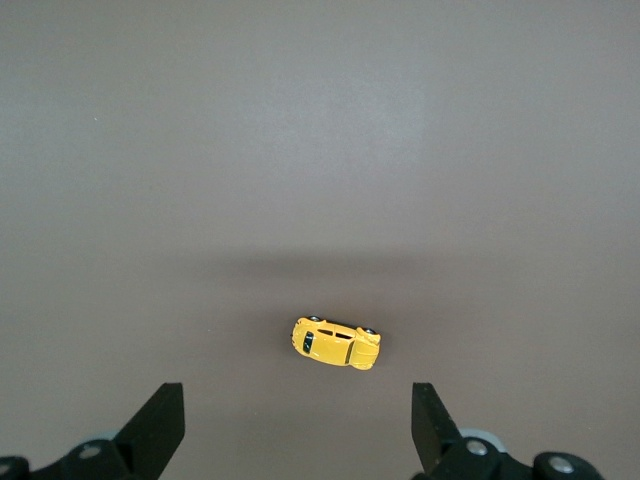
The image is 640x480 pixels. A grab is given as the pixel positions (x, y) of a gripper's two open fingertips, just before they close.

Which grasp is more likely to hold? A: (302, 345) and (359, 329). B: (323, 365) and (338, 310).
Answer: B

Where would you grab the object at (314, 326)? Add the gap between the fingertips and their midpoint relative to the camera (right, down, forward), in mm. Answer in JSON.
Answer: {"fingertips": [[325, 368], [341, 308]], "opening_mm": 79, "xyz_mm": [13, 115, 471]}

